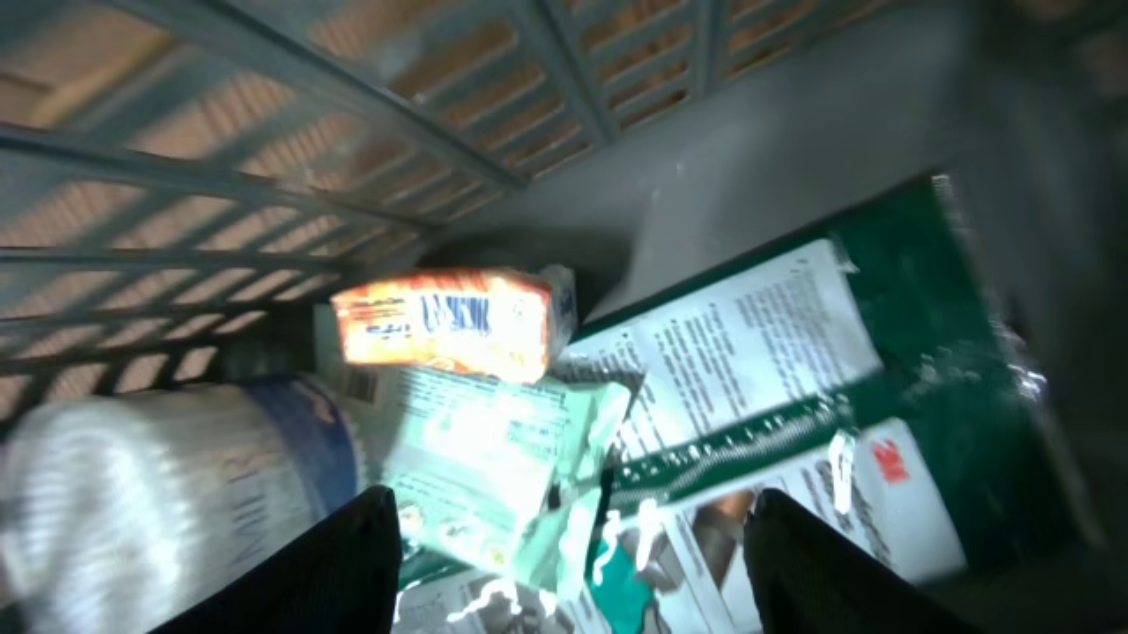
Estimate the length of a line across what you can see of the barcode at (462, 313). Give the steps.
Real span ≈ 2.1 cm
Opposite edges: (423, 312), (488, 315)
Apparent span = √((488 − 423)² + (315 − 312)²) = 65 px
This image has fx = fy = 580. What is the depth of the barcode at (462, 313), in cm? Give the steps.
Depth = focal length × real span ÷ apparent span = 580 × 2.1 ÷ 65 = 18.7 cm
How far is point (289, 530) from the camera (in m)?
0.19
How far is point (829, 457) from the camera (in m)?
0.21
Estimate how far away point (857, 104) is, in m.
0.20
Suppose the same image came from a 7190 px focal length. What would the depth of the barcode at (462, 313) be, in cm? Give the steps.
Depth = focal length × real span ÷ apparent span = 7190 × 2.1 ÷ 65 = 232.3 cm
